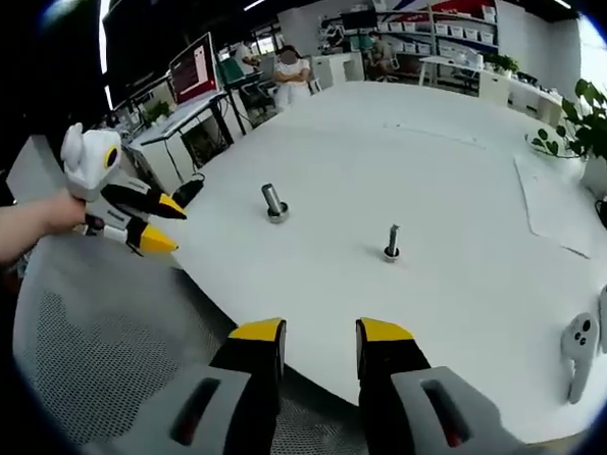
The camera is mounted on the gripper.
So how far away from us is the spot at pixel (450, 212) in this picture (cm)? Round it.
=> about 28 centimetres
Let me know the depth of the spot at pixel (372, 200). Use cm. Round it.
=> about 34 centimetres
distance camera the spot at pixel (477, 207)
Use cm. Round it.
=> about 27 centimetres
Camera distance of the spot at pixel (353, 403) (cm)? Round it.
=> about 16 centimetres
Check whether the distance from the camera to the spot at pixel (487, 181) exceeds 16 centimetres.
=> yes
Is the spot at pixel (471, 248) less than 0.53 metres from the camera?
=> yes
